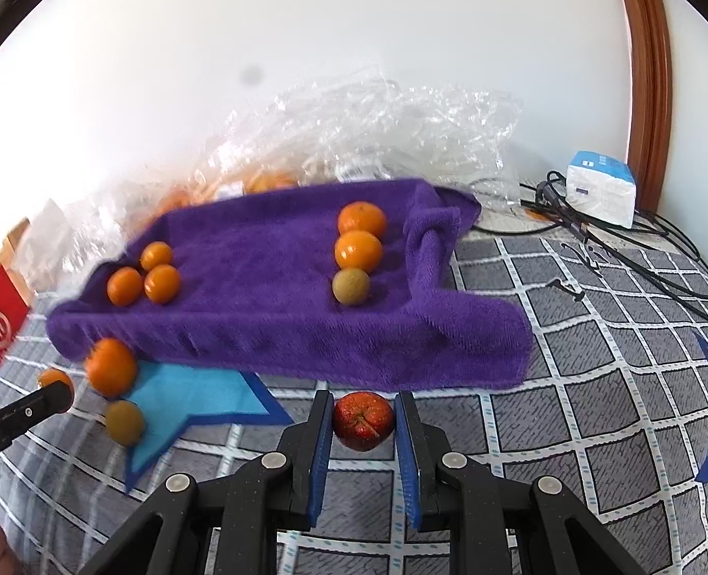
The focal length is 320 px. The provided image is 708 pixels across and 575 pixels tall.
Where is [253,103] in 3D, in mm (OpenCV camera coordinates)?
(-155, -289, 414)

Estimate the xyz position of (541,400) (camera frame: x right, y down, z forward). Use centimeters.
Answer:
(9.4, 5.4, 13.1)

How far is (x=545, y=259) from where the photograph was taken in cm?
21.6

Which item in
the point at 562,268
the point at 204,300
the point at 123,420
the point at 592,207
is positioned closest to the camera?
the point at 123,420

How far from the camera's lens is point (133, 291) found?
9.97 inches

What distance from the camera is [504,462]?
11.2cm

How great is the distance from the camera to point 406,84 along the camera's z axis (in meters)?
0.377

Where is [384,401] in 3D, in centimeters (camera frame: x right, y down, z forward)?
(1.1, 4.1, 11.0)

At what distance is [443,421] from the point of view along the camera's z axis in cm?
13.6

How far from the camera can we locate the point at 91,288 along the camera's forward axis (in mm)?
244

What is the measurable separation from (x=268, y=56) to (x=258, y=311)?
1.317 ft

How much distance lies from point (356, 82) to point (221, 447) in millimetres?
449

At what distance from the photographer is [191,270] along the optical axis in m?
0.283

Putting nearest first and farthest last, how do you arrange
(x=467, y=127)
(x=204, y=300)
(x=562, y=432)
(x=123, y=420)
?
(x=562, y=432) < (x=123, y=420) < (x=204, y=300) < (x=467, y=127)

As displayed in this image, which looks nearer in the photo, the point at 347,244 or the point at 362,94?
the point at 347,244

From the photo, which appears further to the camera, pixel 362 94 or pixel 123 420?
pixel 362 94

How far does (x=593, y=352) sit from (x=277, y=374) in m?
0.184

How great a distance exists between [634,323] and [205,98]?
0.606 meters

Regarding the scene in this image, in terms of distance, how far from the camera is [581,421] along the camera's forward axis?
0.375ft

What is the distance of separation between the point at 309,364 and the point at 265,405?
34mm

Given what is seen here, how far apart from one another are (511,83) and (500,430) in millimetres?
455

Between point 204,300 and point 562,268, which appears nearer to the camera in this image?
point 562,268

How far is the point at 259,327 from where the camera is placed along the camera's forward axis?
15.9cm
